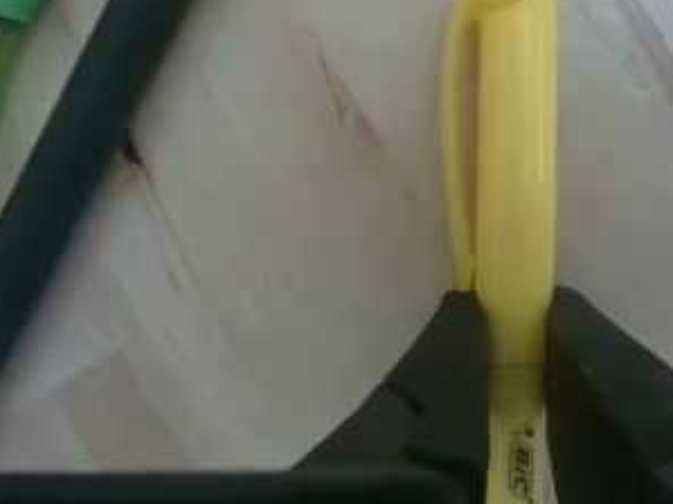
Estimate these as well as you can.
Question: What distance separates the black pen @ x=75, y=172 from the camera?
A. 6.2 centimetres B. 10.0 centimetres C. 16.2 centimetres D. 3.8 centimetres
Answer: B

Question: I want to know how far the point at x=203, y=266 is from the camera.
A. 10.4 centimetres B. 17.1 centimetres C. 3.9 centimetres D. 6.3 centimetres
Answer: A

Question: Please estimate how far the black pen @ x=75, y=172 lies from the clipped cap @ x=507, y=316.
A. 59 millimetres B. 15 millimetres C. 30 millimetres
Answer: A

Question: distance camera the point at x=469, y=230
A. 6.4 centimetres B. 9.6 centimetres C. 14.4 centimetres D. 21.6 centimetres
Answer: B

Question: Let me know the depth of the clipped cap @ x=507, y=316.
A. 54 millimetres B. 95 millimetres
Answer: B

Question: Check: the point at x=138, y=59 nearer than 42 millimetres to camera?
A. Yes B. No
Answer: B

